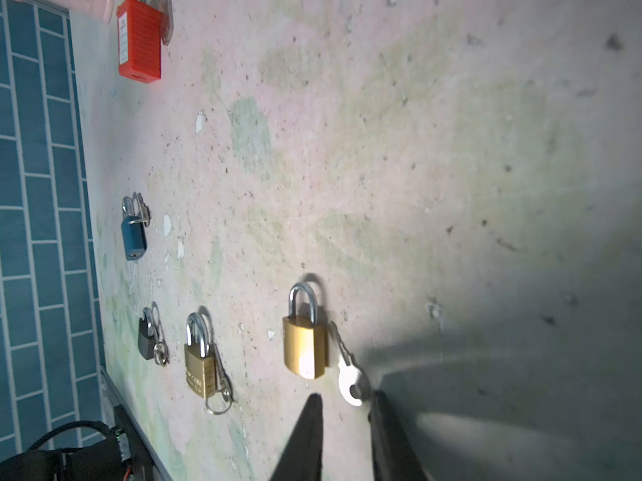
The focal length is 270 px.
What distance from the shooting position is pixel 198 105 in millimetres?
188

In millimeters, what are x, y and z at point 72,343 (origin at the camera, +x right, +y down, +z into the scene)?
(-532, 208, 620)

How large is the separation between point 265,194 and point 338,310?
2.59 inches

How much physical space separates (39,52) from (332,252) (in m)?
0.853

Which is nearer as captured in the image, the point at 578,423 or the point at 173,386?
the point at 578,423

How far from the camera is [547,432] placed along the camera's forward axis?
5.8 centimetres

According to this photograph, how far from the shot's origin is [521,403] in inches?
2.44

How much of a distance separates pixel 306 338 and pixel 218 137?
0.412 feet

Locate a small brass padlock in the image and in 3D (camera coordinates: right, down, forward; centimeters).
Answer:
(304, 348), at (-0.6, 4.0, 10.7)

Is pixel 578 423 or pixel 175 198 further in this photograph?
pixel 175 198

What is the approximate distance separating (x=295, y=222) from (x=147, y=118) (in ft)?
0.769

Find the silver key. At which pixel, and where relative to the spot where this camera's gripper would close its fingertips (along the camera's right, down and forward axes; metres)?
[349,375], offset (0.004, -0.006, 0.009)

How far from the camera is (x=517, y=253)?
0.203ft

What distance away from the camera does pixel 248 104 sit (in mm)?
144

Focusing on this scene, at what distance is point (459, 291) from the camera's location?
0.072 m

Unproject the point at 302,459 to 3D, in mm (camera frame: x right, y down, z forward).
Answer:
(-4, 50, 65)

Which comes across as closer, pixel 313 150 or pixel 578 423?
pixel 578 423

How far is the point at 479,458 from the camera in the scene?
69 mm

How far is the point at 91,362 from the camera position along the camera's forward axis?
2.095 feet
